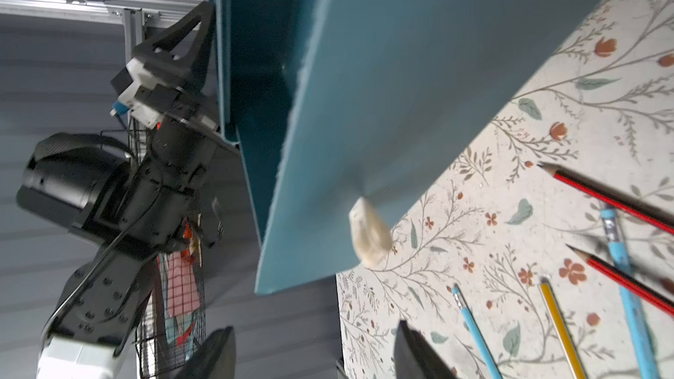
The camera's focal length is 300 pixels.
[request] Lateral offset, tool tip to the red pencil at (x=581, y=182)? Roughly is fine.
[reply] Right by 7 inches
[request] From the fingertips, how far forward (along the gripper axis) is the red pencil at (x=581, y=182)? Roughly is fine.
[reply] Roughly 4 inches
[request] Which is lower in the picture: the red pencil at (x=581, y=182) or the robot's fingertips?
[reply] The robot's fingertips
